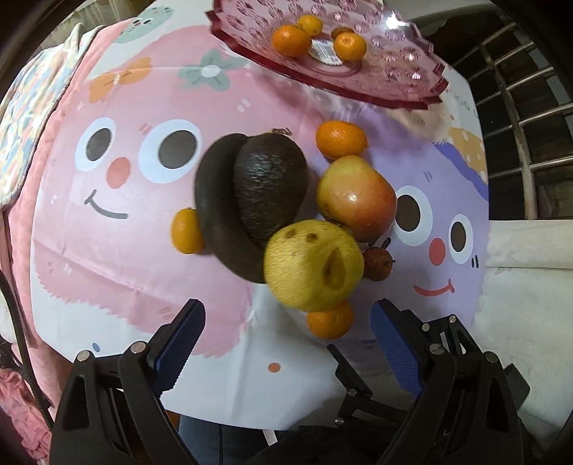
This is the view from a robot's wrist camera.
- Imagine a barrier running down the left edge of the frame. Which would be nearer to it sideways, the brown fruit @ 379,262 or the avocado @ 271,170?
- the avocado
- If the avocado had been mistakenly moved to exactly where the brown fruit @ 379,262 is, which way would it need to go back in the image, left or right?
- left
